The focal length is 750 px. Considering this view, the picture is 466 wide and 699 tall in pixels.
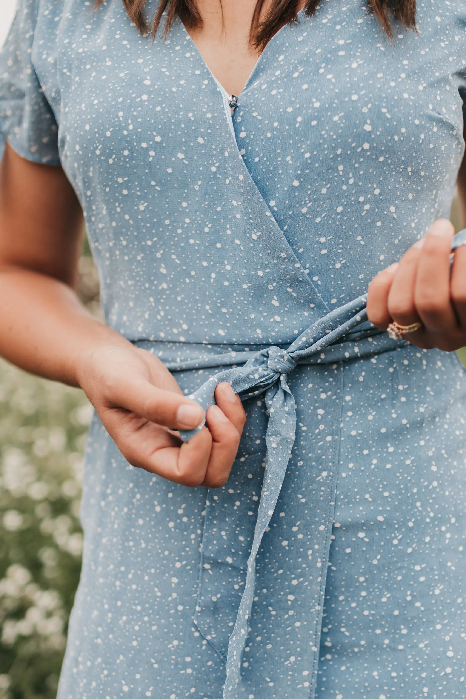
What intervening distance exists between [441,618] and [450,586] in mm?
47

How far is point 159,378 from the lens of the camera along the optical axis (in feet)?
3.55

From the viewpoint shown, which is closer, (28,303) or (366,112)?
(366,112)

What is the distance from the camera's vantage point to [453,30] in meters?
1.12

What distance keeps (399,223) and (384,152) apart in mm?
104

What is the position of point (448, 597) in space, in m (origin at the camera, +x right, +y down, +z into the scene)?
(0.31, 0.35, 1.05)

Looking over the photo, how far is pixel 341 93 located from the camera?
3.44 feet

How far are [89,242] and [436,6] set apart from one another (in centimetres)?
63

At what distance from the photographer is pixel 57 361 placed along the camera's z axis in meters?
1.25

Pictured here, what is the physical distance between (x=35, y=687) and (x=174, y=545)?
5.74 feet

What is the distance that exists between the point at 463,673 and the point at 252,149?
0.80m

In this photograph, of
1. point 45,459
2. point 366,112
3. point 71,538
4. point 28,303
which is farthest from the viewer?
point 45,459

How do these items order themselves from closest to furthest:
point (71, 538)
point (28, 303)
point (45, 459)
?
1. point (28, 303)
2. point (71, 538)
3. point (45, 459)

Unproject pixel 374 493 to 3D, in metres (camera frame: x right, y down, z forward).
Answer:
(0.20, 0.21, 1.07)

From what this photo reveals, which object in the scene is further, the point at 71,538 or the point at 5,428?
the point at 5,428

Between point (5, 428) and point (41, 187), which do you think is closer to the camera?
point (41, 187)

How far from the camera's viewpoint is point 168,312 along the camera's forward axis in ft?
3.78

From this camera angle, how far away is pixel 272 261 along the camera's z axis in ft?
3.53

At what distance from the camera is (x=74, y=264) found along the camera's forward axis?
4.97 feet

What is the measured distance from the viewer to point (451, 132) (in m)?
1.11

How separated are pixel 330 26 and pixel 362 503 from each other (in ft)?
2.26

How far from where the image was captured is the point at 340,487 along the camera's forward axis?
42.1 inches

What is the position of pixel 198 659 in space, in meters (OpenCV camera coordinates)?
(-0.05, 0.45, 1.06)
